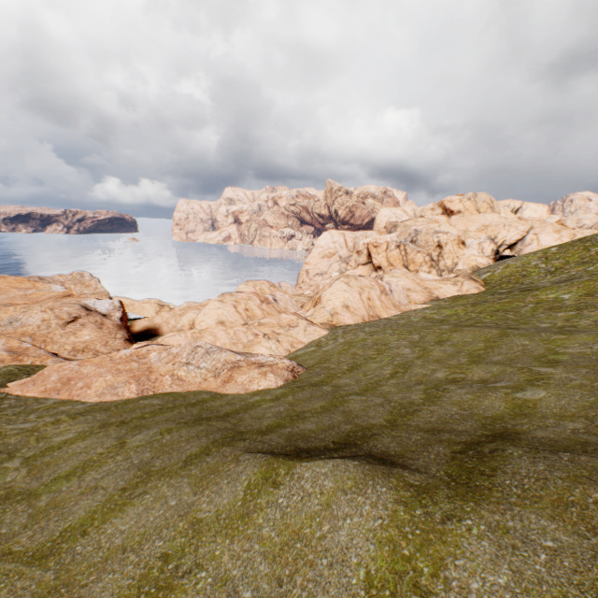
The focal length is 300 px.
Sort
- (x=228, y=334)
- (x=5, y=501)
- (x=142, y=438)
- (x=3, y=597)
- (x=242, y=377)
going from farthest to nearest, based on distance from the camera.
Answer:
(x=228, y=334) > (x=242, y=377) > (x=142, y=438) > (x=5, y=501) > (x=3, y=597)

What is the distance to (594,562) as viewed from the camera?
12.8 ft

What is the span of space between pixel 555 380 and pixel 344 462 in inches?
439

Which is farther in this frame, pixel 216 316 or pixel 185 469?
pixel 216 316

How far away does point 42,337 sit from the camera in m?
30.5

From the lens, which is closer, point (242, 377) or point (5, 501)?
point (5, 501)

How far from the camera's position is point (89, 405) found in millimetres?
16031

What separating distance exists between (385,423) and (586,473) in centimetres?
563

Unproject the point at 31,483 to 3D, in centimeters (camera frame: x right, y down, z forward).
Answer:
(-835, 576, 933)

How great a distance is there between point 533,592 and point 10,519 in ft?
37.2

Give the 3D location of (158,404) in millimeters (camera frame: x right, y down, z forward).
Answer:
(-7330, 5479, 15586)

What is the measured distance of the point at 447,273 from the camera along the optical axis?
7188 centimetres

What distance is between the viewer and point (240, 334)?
2731cm

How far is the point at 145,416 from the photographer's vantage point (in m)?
13.8

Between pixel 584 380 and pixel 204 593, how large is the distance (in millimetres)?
14483

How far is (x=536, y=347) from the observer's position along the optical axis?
1747 centimetres

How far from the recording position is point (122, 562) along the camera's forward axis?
19.2ft

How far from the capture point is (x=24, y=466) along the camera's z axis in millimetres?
10438

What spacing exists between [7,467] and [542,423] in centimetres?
1779

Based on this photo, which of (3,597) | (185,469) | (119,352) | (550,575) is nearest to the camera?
(550,575)

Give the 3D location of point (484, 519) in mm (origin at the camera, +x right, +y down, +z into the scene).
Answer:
(2949, 3499, 4754)

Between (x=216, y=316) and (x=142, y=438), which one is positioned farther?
(x=216, y=316)

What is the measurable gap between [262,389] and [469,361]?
1191 centimetres
